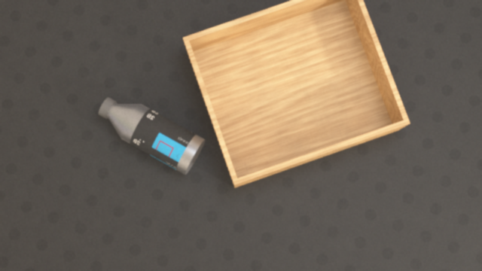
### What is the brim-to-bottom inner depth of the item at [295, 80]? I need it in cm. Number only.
7.3

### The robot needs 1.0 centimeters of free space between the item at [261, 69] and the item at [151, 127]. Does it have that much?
yes

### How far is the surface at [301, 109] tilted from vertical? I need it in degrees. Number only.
90

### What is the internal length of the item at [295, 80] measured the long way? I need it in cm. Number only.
25.2

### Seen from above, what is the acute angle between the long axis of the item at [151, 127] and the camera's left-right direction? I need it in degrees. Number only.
29

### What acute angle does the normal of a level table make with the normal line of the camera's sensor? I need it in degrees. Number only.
7

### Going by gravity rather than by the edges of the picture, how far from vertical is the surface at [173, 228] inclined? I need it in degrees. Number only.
90

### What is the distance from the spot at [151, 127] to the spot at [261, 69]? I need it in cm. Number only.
19.7

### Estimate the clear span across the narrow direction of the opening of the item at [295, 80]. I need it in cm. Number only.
21.2

